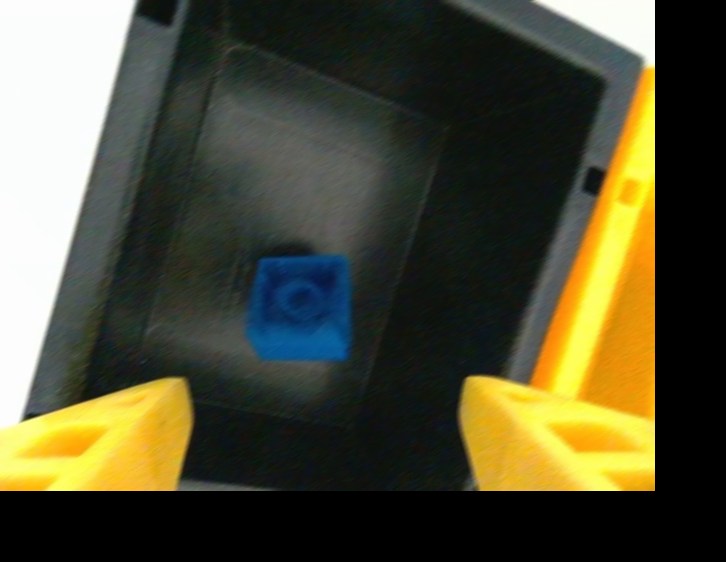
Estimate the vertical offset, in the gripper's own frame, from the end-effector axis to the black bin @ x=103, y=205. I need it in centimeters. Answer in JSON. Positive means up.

{"up_cm": 4}

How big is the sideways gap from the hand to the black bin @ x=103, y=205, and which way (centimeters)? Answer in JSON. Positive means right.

{"right_cm": -4}

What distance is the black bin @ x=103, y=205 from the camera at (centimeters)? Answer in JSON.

{"result_cm": 8}

